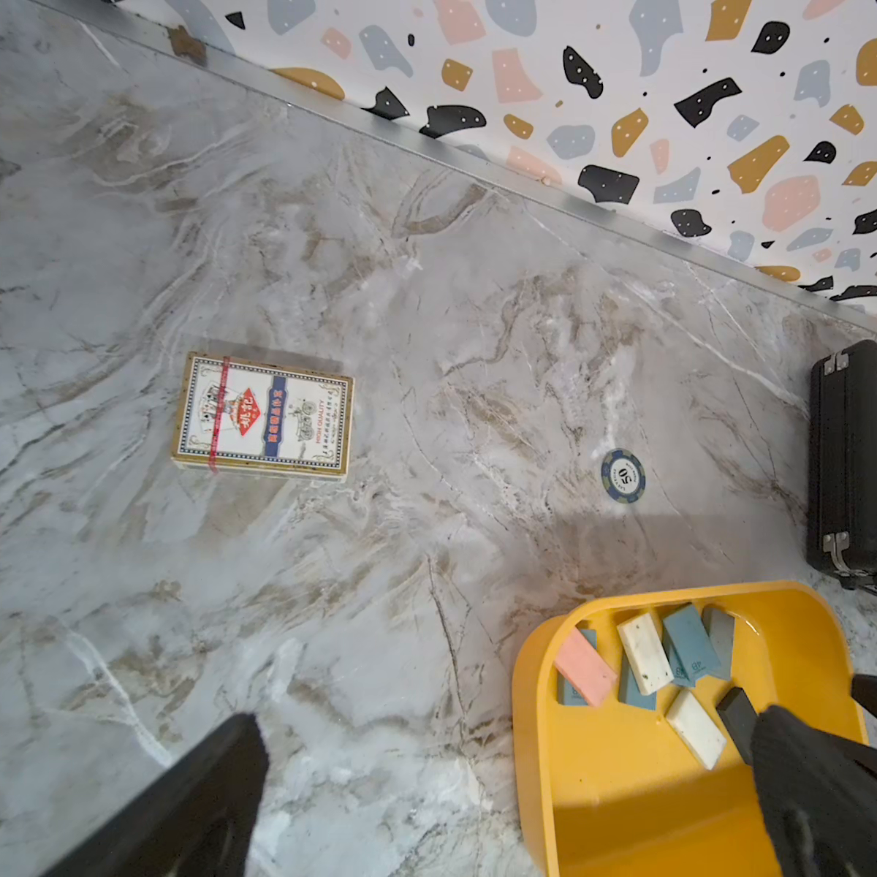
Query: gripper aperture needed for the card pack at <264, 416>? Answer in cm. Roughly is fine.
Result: 6 cm
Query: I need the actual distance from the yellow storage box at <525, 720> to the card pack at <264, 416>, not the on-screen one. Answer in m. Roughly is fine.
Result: 0.21 m
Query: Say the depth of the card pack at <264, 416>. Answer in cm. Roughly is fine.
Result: 28 cm
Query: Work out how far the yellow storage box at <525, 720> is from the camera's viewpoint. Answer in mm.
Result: 269 mm
